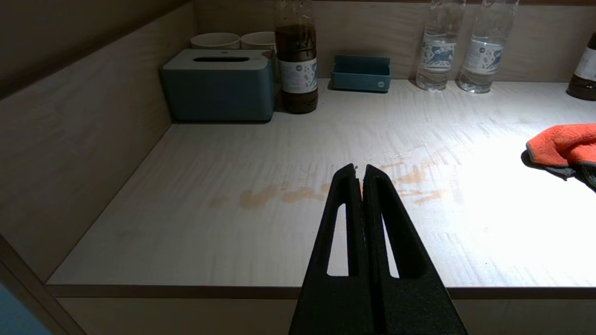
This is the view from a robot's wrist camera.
### What's the white care label located at (298,71)'s width in cm? A rough figure will do. Leave out the unit.
6

### Pick the farther one: the brown stain located at (252,199) or the white care label located at (298,71).
white care label

